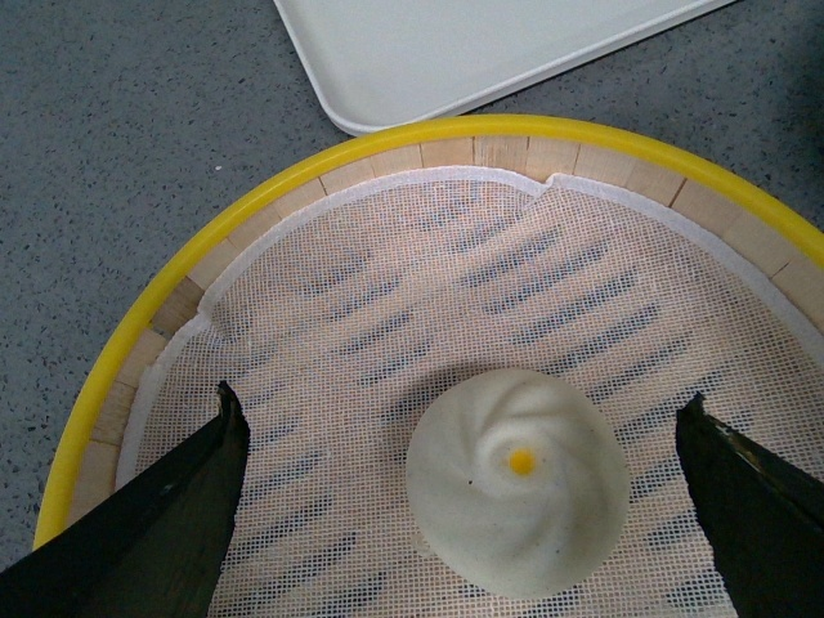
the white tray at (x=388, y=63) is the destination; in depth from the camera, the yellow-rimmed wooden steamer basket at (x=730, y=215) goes farther
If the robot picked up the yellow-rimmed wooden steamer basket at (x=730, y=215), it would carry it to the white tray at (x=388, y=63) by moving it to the left in the frame.
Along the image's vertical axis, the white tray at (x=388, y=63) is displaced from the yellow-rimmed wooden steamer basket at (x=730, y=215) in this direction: up.
